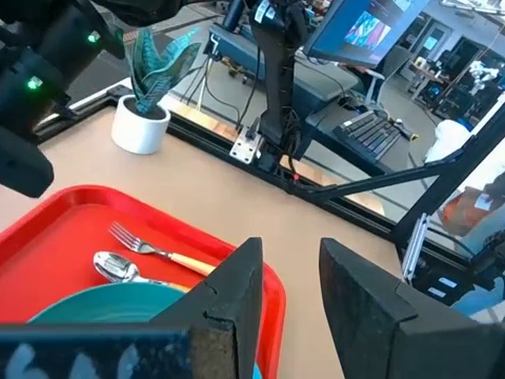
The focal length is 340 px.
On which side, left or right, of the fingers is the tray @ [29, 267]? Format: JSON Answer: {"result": "left"}
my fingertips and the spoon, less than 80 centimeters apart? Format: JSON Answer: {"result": true}
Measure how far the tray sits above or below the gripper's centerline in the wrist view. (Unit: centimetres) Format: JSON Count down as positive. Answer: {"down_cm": 17.4}
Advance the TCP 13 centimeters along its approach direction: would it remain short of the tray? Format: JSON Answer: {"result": true}
